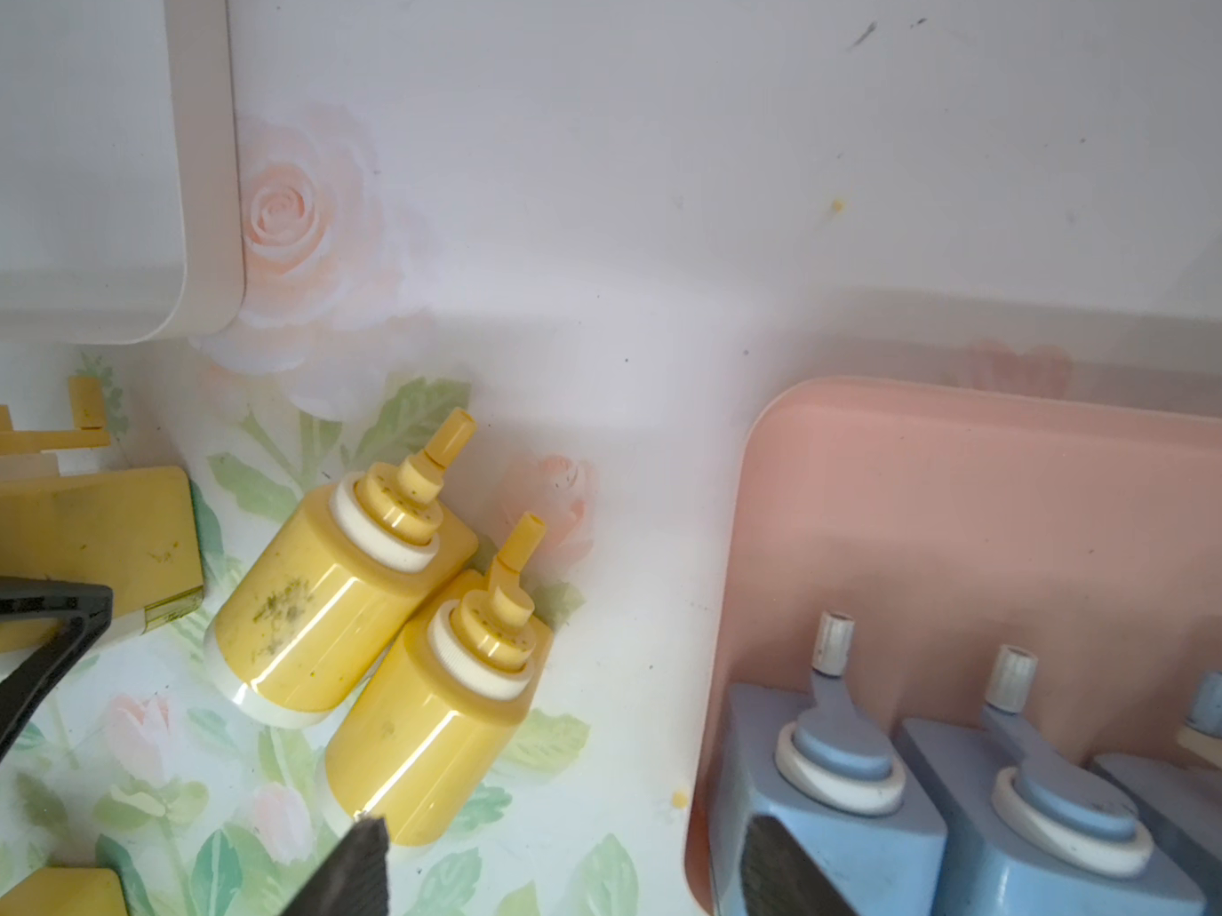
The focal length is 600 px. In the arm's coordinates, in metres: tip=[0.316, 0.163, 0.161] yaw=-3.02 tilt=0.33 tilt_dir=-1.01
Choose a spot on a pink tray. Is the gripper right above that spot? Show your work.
Pink tray: at (1158, 546)
Where the gripper would land: (621, 570)
Error right in the picture ~ 0.189 m
Error up in the picture ~ 0.017 m
Picture right, in the arm's axes = (cos(yaw), sin(yaw)) = (cos(-3.02), sin(-3.02)) = (-0.993, -0.121)
Picture up, in the arm's axes = (-sin(yaw), cos(yaw)) = (0.121, -0.993)
Move = error right * picture right + error up * picture up = 0.189 * (-0.993, -0.121) + 0.017 * (0.121, -0.993) = (-0.186, -0.040) m
New position = tip + move = (0.316, 0.163) + (-0.186, -0.040) = (0.130, 0.123) m
Length of the move = sqrt((-0.186)**2 + (-0.040)**2) = 0.190 m
Lined up (within 0.02 m)? 0.190 >= 0.02, so no
